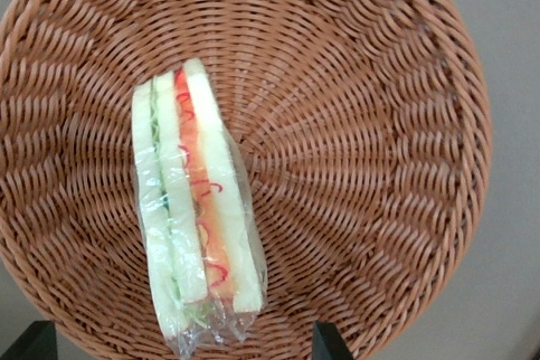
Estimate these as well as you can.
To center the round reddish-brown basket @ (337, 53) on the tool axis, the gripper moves 8.5 centimetres to the right and 11.8 centimetres up.
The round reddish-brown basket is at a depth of 26.8 centimetres.
